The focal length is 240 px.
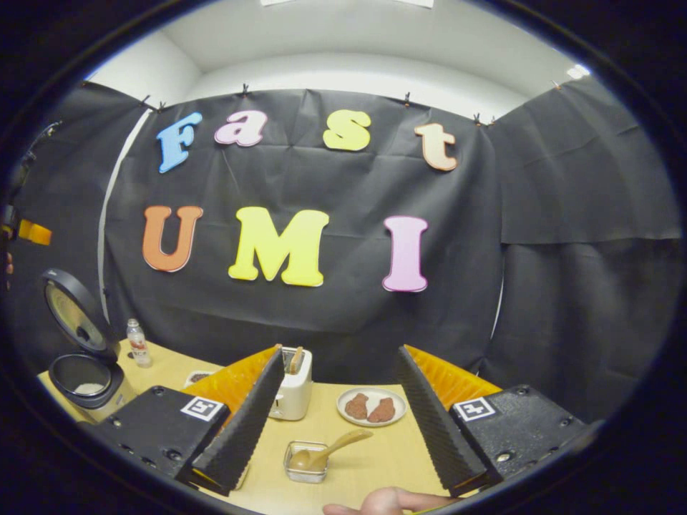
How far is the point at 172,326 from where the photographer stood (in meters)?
0.744

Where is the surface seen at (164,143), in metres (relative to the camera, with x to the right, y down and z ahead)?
(-0.896, -0.664, 0.750)

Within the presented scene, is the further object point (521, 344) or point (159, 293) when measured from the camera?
point (159, 293)

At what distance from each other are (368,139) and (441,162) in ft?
1.171

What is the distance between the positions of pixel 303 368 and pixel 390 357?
1.449 ft

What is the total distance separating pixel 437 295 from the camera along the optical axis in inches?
33.60

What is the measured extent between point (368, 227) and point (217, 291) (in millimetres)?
652

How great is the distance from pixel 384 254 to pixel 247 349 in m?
0.680

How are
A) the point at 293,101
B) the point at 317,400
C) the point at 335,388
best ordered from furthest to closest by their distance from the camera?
1. the point at 293,101
2. the point at 335,388
3. the point at 317,400

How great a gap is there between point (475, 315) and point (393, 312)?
1.275ft

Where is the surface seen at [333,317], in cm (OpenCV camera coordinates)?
(-3.8, 25.2, 81.5)

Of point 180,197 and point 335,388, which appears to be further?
point 180,197

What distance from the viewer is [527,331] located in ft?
2.148

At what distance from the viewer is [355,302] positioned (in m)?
0.827

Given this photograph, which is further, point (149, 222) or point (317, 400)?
point (149, 222)

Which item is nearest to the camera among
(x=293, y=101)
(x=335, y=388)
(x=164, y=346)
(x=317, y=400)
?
(x=317, y=400)

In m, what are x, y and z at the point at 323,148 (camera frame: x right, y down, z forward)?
(-0.081, -0.524, 0.871)

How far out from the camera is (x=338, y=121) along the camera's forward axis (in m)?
0.887

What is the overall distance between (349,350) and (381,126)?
1112 mm

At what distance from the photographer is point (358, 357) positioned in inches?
31.80

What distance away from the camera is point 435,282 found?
33.78 inches

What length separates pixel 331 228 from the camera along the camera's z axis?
857 millimetres

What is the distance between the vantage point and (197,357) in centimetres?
74.9
